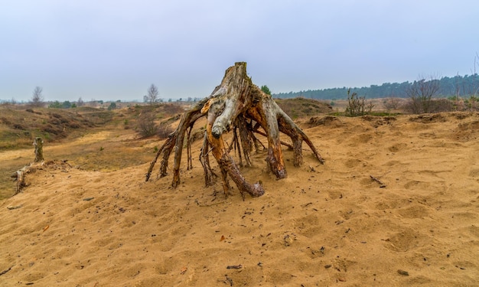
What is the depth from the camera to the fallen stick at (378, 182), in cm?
357.3
